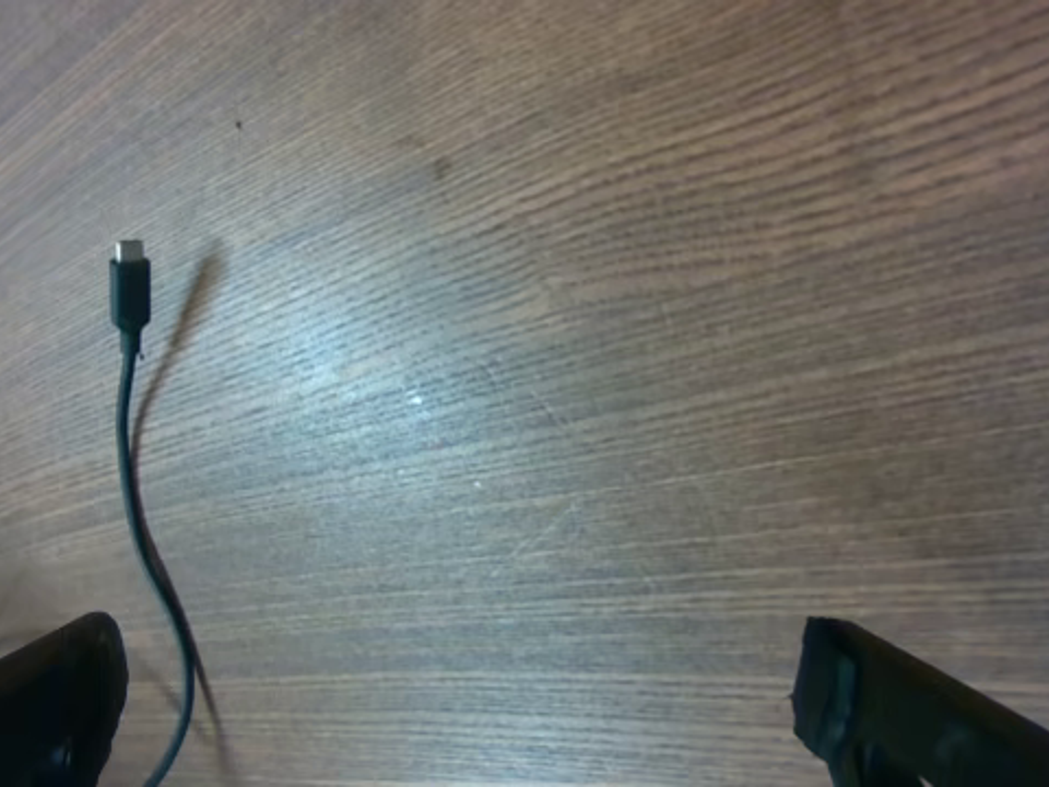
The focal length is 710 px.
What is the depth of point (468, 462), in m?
0.20
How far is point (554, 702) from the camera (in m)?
0.19
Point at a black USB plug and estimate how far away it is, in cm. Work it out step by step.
Position in the image: (132, 285)
Endpoints: (130, 241), (130, 353)
Span in pixels = 353 − 241 = 112 px
True span ≈ 3.9 cm
Distance = focal length × true span ÷ span in pixels = 710 × 3.9 ÷ 112 = 24.7 cm
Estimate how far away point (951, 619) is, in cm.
14.5
